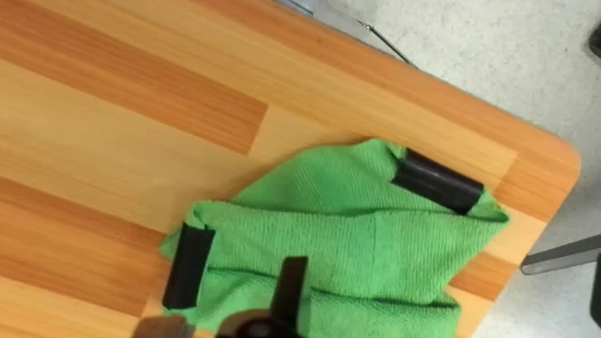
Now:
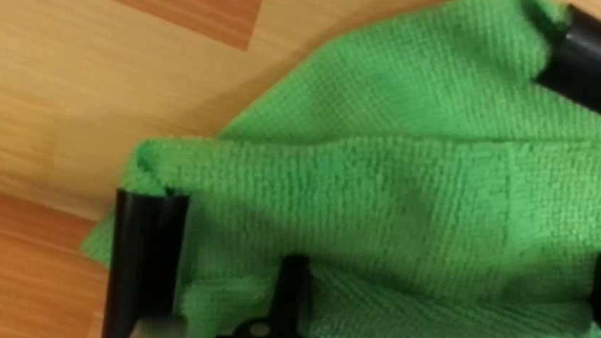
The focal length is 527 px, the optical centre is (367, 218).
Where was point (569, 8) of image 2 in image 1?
[406, 150]
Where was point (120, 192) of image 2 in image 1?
[184, 225]
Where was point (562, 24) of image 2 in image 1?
[401, 158]
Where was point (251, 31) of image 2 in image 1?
[250, 147]
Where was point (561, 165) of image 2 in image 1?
[407, 222]
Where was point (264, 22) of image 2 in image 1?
[258, 144]
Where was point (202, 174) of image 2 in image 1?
[223, 220]
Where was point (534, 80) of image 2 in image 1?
[390, 182]
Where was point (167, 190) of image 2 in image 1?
[205, 226]
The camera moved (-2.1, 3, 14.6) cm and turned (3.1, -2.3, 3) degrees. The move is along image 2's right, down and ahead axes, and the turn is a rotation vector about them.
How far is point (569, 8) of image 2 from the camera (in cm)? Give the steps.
In image 1: (406, 150)
Lens distortion: small
Corrected for the turn = (406, 150) rotated by (-3.1, 2.3, -3) degrees = (424, 176)
Shift in y = 176 − 8 = 168 px
Pixels from centre = 176 − 218 = -42 px
Depth = (focal length × move down − pixels from centre × move ahead) / shift = (527 × 3 − (-42) × 14.6) / 168 = (1581 − (-613.2)) / 168 = 2194.2 / 168 = 13.1 cm
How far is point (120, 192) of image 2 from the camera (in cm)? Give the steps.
In image 1: (184, 225)
Lens distortion: small
Corrected for the turn = (184, 225) rotated by (-3.1, 2.3, -3) degrees = (208, 262)
Shift in x = 208 − 120 = 88 px
Pixels from centre = 208 − 367 = -159 px
Depth = (focal length × move right − pixels from centre × move ahead) / shift = (527 × (-2.1) − (-159) × 14.6) / 88 = (-1106.7 − (-2321.4)) / 88 = 1214.7 / 88 = 13.8 cm
